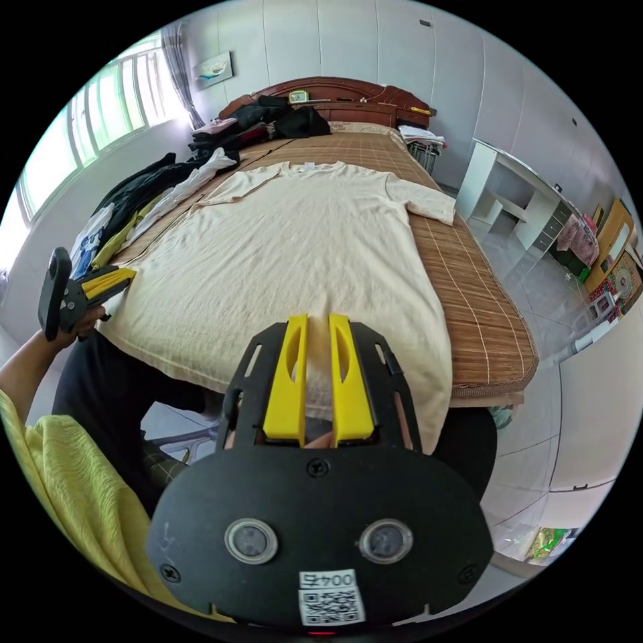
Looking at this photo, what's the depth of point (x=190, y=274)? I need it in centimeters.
27.1 cm

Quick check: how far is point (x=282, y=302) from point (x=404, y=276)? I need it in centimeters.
17.5 cm

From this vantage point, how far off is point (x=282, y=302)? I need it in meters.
0.217 m

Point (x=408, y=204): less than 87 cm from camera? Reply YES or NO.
YES

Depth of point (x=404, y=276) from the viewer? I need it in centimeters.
25.3 cm

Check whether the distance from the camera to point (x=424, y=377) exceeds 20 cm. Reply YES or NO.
NO

